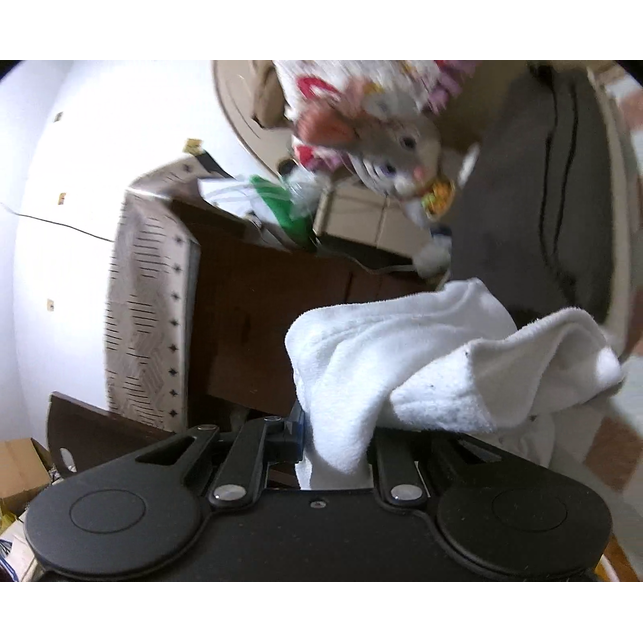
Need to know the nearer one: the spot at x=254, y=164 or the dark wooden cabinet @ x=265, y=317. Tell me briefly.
The dark wooden cabinet @ x=265, y=317, it seems.

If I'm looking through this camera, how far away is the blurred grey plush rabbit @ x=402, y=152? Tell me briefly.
About 46.8 cm.

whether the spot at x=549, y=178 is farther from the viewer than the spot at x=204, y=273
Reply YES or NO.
NO

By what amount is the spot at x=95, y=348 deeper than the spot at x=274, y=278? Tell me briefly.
The spot at x=95, y=348 is farther by 58.9 cm.

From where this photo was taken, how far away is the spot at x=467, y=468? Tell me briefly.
It's about 6.1 cm away.

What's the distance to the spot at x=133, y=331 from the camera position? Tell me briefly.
The depth is 51.9 cm.

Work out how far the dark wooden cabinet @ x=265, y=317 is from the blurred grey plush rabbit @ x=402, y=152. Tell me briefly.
About 41.9 cm, straight-line.

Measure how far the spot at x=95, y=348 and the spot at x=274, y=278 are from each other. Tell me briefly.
Best guess: 116.1 cm.

